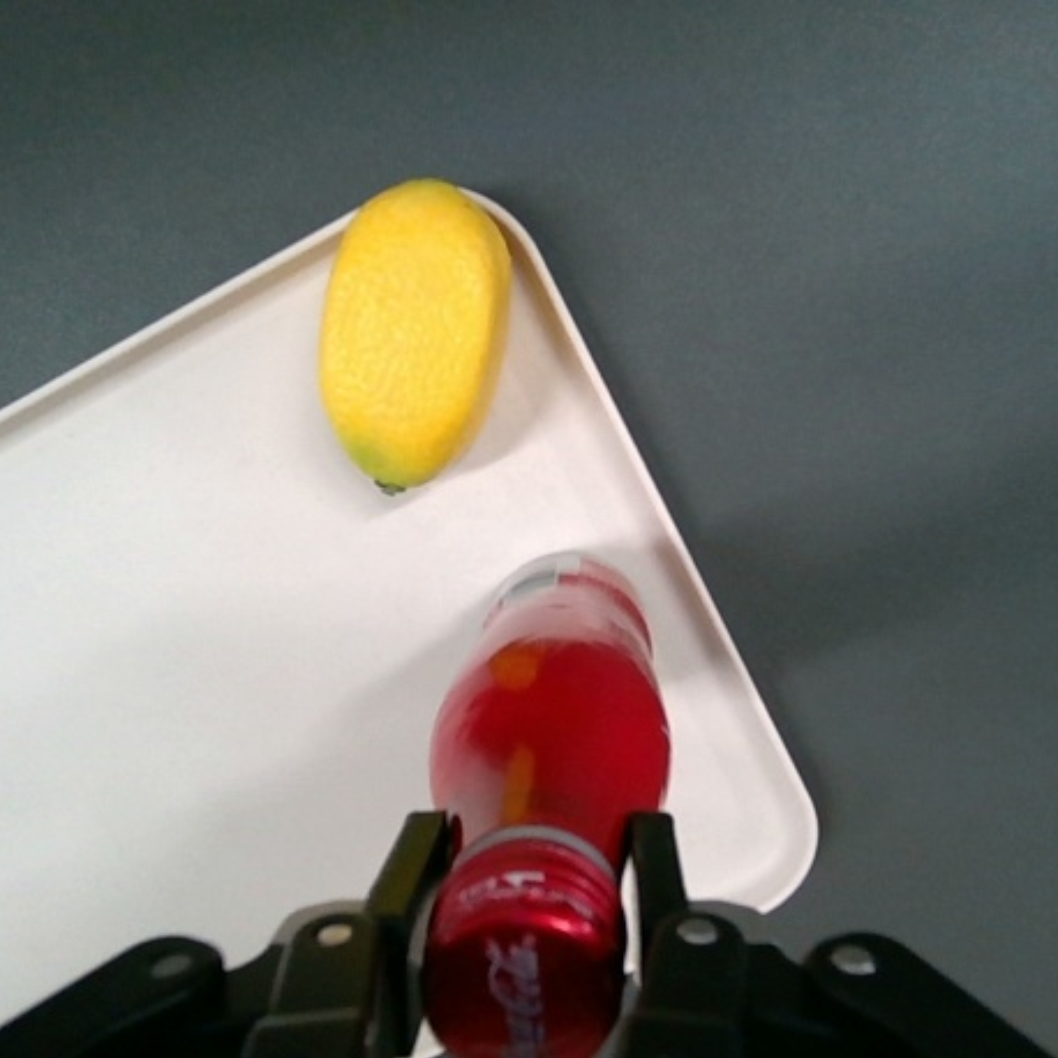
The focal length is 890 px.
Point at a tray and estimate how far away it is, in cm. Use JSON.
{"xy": [109, 691], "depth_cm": 30.2}
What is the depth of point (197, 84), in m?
0.26
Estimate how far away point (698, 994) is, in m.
0.10
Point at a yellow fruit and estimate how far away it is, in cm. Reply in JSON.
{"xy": [416, 329], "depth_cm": 22.1}
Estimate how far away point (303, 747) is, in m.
0.31
